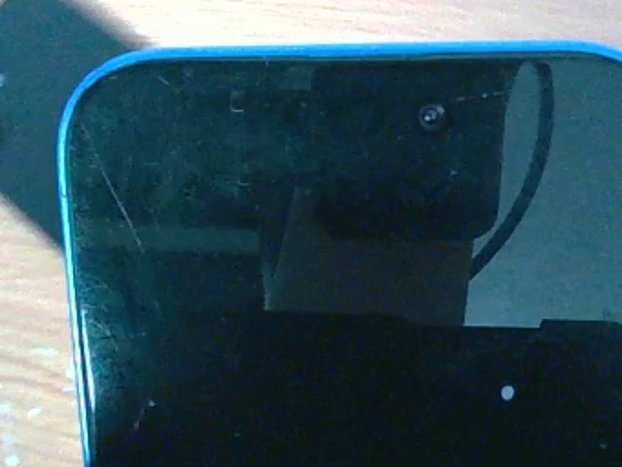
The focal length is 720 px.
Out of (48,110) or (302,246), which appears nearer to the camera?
(302,246)

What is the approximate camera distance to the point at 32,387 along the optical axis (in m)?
0.25

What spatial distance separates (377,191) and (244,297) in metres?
0.02

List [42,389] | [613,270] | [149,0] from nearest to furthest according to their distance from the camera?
[613,270] < [42,389] < [149,0]

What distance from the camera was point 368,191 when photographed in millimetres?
83

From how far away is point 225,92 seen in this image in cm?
8.4

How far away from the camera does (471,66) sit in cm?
8.1

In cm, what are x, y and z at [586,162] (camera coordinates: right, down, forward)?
(3.2, -0.8, 8.1)

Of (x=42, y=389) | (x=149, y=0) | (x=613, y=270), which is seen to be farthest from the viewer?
(x=149, y=0)

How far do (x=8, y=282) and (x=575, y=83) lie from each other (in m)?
0.23

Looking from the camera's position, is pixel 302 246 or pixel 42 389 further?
pixel 42 389

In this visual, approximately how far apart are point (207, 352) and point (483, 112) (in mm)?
43

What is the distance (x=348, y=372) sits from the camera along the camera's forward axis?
0.09 meters

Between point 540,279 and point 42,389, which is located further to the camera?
point 42,389

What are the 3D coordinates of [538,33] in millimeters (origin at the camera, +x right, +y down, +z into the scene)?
(72, -63, 224)

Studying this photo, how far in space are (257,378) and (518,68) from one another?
0.05m

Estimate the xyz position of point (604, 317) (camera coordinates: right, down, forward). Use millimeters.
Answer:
(35, 10, 82)

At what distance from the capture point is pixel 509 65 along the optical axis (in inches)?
3.17

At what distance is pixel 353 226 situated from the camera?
8.4 cm

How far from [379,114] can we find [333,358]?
2.9 cm

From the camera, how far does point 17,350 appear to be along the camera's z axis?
0.827 feet

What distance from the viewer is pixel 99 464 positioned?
8.9cm
